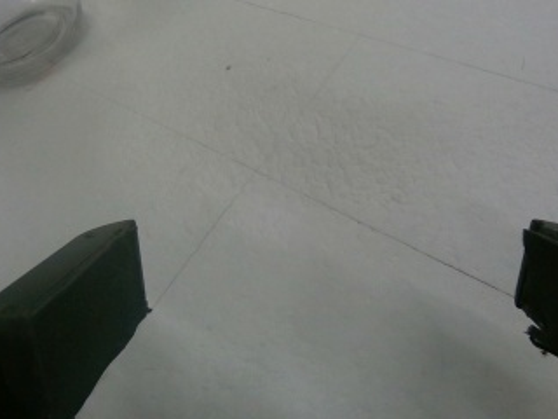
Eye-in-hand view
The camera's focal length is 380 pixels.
**Question:** I'd like the distance from the camera to point (175, 383).
**Answer:** 13.4 cm.

**Question:** How far away from the viewer does point (6, 65) sit?
**Answer:** 23.2 cm.

**Question:** Check if point (231, 81) is closer to camera than the jar near (4, 34). (Y/N)
**Answer:** Y.

**Question:** How far off is point (384, 21) from whoever took this picture?
**Answer:** 19.8 cm.

**Question:** Determine whether point (166, 367) is located at a distance greater than 30 cm from the camera. (Y/N)
**Answer:** N.

**Question:** Based on this photo, what's the distance between point (384, 21) and the jar near (4, 34)?
**Answer:** 23.7 cm.

